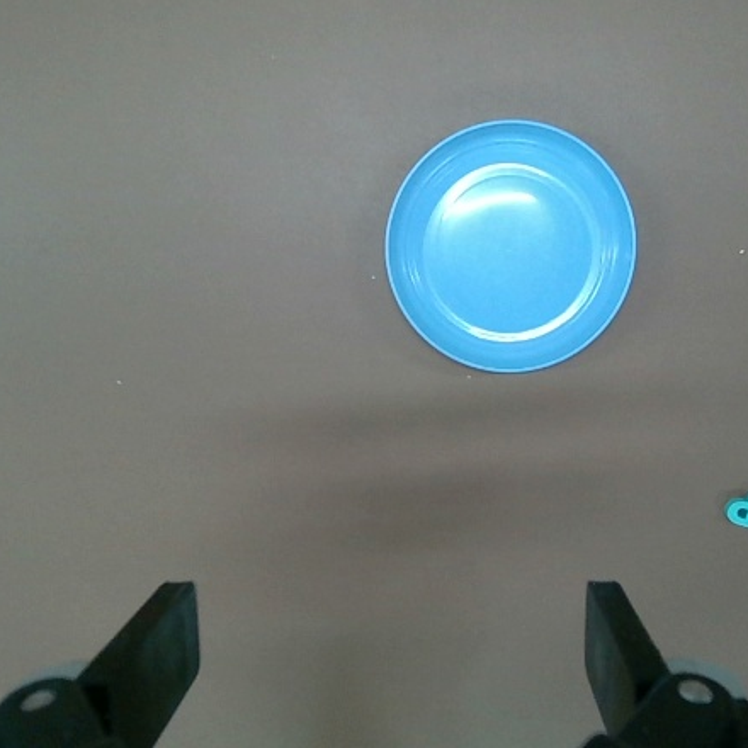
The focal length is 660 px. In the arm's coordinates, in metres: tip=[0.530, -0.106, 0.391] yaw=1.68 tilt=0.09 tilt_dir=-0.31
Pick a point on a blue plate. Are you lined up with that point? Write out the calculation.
Blue plate: pixel (510, 238)
Where the gripper would land: (439, 345)
Gap right in the image ≈ 0.060 m
Gap up in the image ≈ 0.084 m
Image right, in the arm's axes = (cos(yaw), sin(yaw)) = (cos(1.68), sin(1.68)) = (-0.109, 0.994)
Image up, in the arm's axes = (-sin(yaw), cos(yaw)) = (-0.994, -0.109)
Move = gap right × image right + gap up × image up = 0.060 × (-0.109, 0.994) + 0.084 × (-0.994, -0.109) = (-0.090, 0.050) m
Goal = tip + move = (0.530, -0.106) + (-0.090, 0.050) = (0.440, -0.056) m
Distance to move = √((-0.090)² + 0.050²) = 0.103 m
Lined up (within 0.02 m)? 0.103 ≥ 0.02, so no
